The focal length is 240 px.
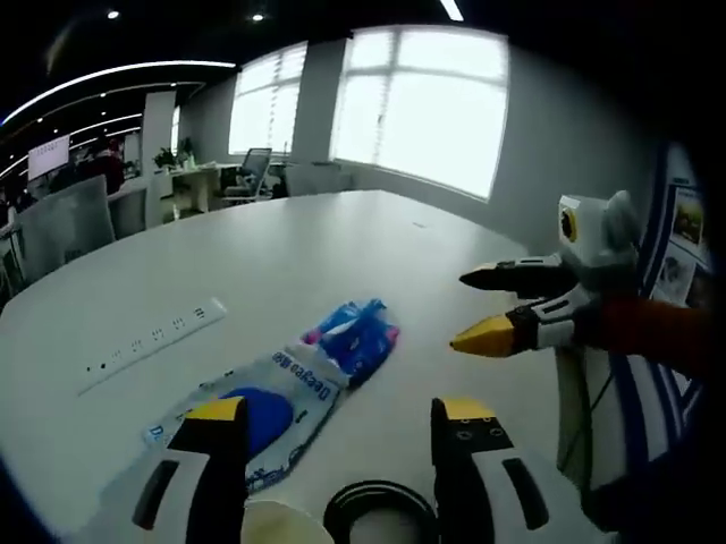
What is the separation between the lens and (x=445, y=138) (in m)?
1.640

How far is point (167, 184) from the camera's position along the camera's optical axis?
193.7cm

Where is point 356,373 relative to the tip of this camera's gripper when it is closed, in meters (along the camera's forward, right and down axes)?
(0.162, 0.007, 0.056)

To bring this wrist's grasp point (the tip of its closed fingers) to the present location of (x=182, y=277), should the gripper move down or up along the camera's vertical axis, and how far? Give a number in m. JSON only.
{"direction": "up", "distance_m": 0.073}

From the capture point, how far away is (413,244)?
26.80 inches

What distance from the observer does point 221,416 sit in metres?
0.076

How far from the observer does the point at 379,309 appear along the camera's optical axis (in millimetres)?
381

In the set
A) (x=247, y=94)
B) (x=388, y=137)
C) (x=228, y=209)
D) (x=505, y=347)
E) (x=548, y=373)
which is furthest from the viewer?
(x=247, y=94)

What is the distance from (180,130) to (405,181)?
506.6 cm

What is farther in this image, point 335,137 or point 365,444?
point 335,137

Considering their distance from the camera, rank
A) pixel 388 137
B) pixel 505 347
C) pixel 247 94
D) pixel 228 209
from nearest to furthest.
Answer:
pixel 505 347 < pixel 228 209 < pixel 388 137 < pixel 247 94

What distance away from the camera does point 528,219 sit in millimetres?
1451

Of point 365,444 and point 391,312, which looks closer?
point 365,444

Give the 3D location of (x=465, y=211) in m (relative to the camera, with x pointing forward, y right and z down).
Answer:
(1.765, 0.936, -0.633)

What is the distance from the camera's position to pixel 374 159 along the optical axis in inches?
83.60

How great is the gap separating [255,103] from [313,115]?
142.5cm

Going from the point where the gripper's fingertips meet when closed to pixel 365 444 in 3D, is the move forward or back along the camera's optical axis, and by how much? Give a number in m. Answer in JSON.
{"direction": "forward", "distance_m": 0.095}

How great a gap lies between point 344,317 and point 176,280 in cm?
37.0

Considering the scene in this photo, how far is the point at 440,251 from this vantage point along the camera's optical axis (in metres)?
0.671

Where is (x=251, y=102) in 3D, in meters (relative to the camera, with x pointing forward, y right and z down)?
(2.713, -1.607, -2.936)

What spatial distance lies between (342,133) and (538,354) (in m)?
2.620

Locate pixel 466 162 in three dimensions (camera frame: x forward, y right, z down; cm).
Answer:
(162.7, 94.2, -103.3)

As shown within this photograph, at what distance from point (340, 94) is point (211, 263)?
98.30 inches

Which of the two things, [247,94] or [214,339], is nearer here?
[214,339]

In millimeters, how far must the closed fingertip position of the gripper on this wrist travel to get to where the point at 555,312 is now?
150

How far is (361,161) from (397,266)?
2.081 meters

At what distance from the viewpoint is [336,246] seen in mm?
603
